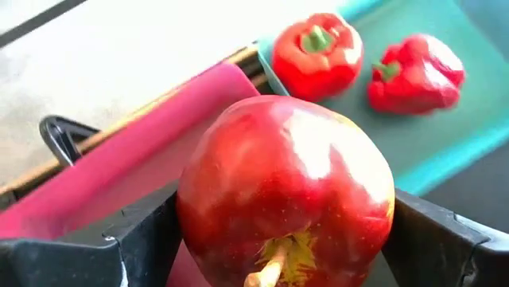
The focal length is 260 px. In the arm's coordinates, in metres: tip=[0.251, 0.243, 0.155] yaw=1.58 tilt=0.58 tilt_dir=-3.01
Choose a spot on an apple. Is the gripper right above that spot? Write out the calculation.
Apple: at (284, 191)
Where the gripper would land: (280, 191)
Offset right in the picture ≈ 0.001 m
Offset up in the picture ≈ -0.003 m
Picture right, in the arm's axes = (cos(yaw), sin(yaw)) = (cos(1.58), sin(1.58)) = (-0.009, 1.000)
Picture up, in the arm's axes = (-sin(yaw), cos(yaw)) = (-1.000, -0.009)
Move = offset right * picture right + offset up * picture up = 0.001 * (-0.009, 1.000) + (-0.003) * (-1.000, -0.009) = (0.003, 0.001) m
Goal = tip + move = (0.251, 0.243) + (0.003, 0.001) = (0.254, 0.244) m
Distance to move = sqrt(0.003^2 + 0.001^2) = 0.003 m
Lined up (within 0.02 m)? 0.003 < 0.02, so yes
